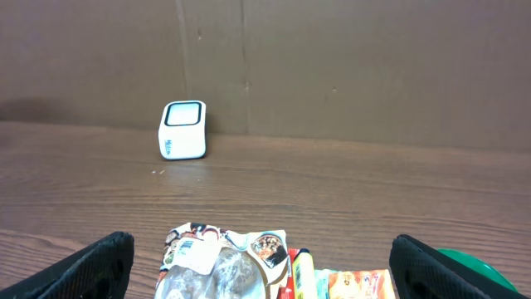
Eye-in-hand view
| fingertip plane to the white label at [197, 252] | 14 cm. |
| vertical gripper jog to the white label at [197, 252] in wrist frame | Down: 15 cm. |
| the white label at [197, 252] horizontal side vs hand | Left. |
